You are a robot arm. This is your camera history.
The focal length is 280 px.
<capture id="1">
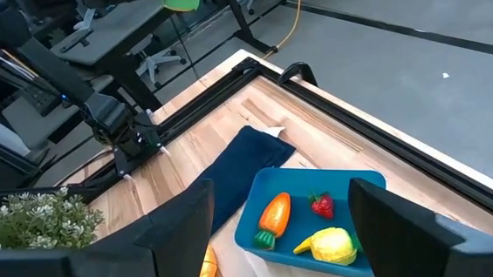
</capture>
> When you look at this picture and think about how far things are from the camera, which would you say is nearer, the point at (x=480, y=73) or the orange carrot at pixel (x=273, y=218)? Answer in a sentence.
Depth-wise, of the point at (x=480, y=73) and the orange carrot at pixel (x=273, y=218), the nearer is the orange carrot at pixel (x=273, y=218).
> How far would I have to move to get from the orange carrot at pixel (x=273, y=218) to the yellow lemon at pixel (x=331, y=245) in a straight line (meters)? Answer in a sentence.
A string stretched from the orange carrot at pixel (x=273, y=218) to the yellow lemon at pixel (x=331, y=245) would measure 0.097 metres.
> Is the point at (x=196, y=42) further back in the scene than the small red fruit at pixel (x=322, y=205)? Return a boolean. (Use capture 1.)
true
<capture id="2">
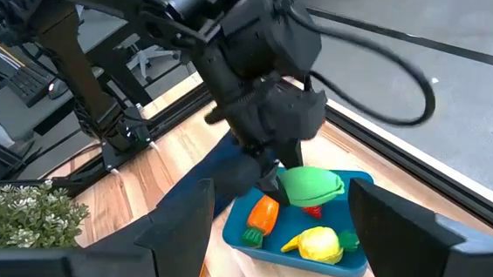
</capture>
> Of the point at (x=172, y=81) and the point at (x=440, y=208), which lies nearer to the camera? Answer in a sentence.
Between the point at (x=172, y=81) and the point at (x=440, y=208), the one more in the foreground is the point at (x=440, y=208).
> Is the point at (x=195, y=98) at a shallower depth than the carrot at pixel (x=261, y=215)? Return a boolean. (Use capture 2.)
false
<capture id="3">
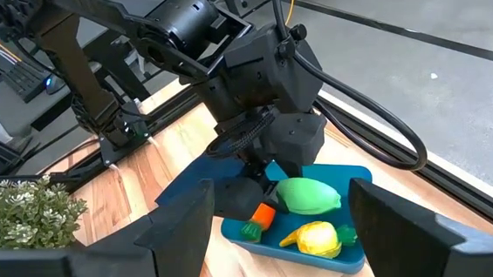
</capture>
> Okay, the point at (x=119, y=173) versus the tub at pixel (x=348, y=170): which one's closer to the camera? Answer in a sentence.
Looking at the point at (x=119, y=173) and the tub at pixel (x=348, y=170), what sits nearer the lens is the tub at pixel (x=348, y=170).
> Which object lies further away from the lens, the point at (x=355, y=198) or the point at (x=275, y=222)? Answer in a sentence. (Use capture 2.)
Comparing the point at (x=275, y=222) and the point at (x=355, y=198), the more distant object is the point at (x=275, y=222).
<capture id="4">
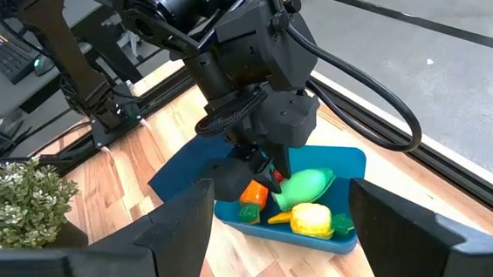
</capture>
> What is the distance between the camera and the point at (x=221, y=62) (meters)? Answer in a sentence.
The depth of the point at (x=221, y=62) is 0.256 metres.
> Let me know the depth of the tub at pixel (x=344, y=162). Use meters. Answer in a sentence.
The depth of the tub at pixel (x=344, y=162) is 0.383 metres.
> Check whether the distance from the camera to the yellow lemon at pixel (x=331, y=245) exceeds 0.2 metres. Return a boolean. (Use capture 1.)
true
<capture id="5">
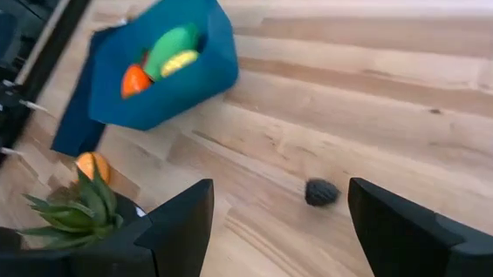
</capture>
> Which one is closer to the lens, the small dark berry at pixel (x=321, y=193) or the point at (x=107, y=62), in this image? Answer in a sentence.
Between the small dark berry at pixel (x=321, y=193) and the point at (x=107, y=62), the one that comes first in depth is the small dark berry at pixel (x=321, y=193).
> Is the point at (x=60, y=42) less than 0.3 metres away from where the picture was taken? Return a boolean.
false
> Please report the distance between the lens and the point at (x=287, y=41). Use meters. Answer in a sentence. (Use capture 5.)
The scene depth at the point at (x=287, y=41) is 0.308 metres.
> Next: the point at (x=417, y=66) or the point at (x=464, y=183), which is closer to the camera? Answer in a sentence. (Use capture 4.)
Of the point at (x=464, y=183) and the point at (x=417, y=66), the one nearer the lens is the point at (x=464, y=183).
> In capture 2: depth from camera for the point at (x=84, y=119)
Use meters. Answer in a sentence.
The distance from the camera to the point at (x=84, y=119) is 0.597 metres.
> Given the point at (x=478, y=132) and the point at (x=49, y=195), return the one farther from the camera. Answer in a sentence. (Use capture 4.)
Of the point at (x=478, y=132) and the point at (x=49, y=195), the one farther from the camera is the point at (x=478, y=132).
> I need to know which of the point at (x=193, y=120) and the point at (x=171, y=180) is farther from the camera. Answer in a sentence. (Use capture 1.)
Between the point at (x=171, y=180) and the point at (x=193, y=120), the one that lies farther from the camera is the point at (x=193, y=120).
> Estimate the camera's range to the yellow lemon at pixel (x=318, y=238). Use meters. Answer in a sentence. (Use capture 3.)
The camera's distance to the yellow lemon at pixel (x=318, y=238) comes out to 0.339 metres.
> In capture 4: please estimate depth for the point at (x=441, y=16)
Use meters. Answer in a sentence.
The point at (x=441, y=16) sits 1.780 metres from the camera.
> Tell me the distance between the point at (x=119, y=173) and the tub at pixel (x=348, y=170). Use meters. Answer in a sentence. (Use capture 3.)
A straight line from the point at (x=119, y=173) to the tub at pixel (x=348, y=170) would be 0.512 metres long.
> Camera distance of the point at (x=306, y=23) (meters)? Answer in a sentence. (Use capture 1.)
In camera coordinates, the point at (x=306, y=23) has a depth of 2.613 metres.
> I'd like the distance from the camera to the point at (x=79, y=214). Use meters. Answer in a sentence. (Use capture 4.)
Seen from the camera, the point at (x=79, y=214) lies at a depth of 0.567 metres.
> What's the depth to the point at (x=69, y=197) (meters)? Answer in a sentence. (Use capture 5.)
The estimated depth of the point at (x=69, y=197) from the camera is 0.259 metres.
